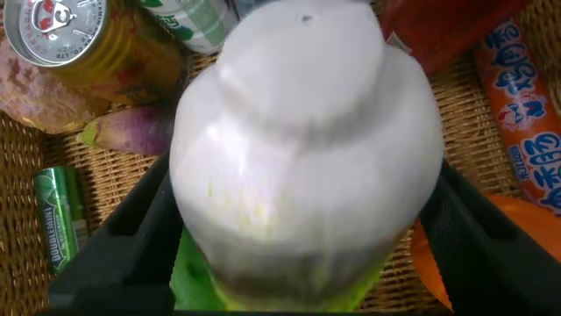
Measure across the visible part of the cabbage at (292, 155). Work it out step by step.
True size ~ 7.9 cm
Opposite edges: (170, 155), (443, 155)
Apparent size = 443 - 170 = 273 px
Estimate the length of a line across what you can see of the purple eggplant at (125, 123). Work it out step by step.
True size ~ 3.2 cm
Opposite edges: (124, 151), (127, 109)
Apparent size = sqrt((127 - 124)**2 + (151 - 109)**2) = 42 px
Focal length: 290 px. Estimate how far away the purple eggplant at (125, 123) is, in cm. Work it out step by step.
Distance from the camera = focal length * true size / apparent size = 290 * 3.2 / 42 = 22.1 cm
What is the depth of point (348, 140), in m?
0.07
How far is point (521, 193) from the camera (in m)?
0.18
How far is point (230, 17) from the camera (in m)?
0.20
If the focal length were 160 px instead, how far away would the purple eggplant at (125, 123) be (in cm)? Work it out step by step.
Distance from the camera = focal length * true size / apparent size = 160 * 3.2 / 42 = 12.2 cm
